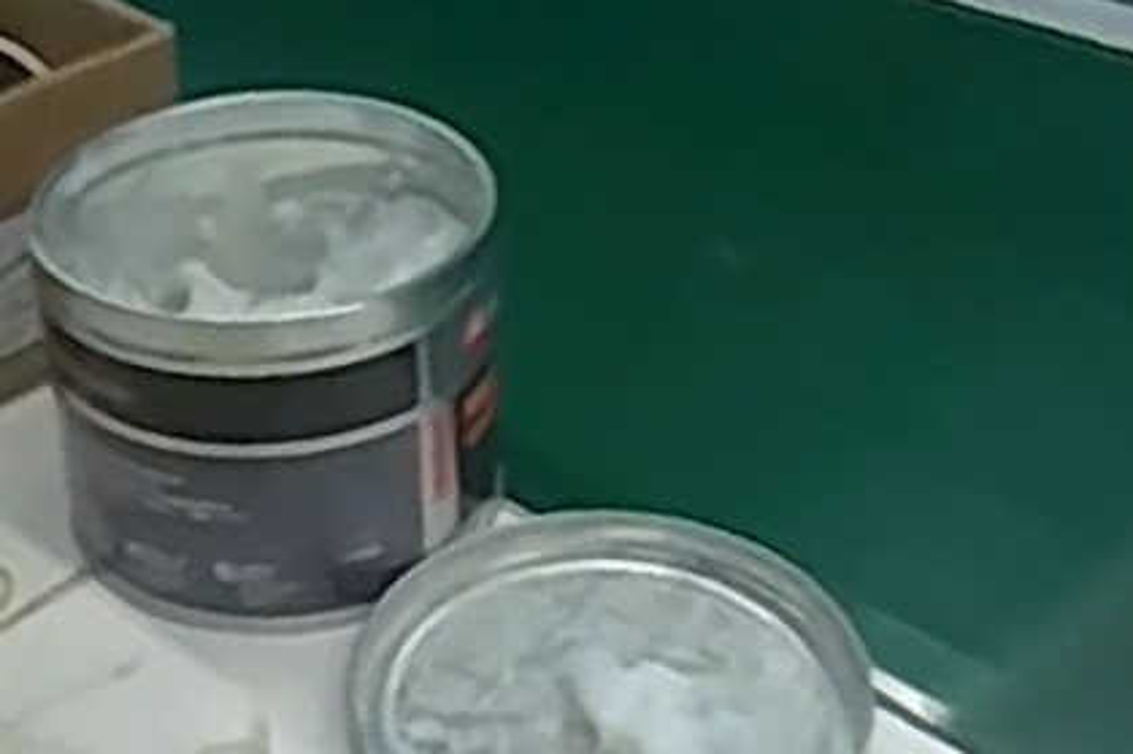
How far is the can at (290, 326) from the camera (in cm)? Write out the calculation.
Endpoints: (262, 89), (262, 626)
Actual size ~ 15.7 cm
Size in the image = 626 - 89 = 537 px
Focal length ~ 2010 px
Distance = focal length * actual size / size in the image = 2010 * 15.7 / 537 = 58.8 cm
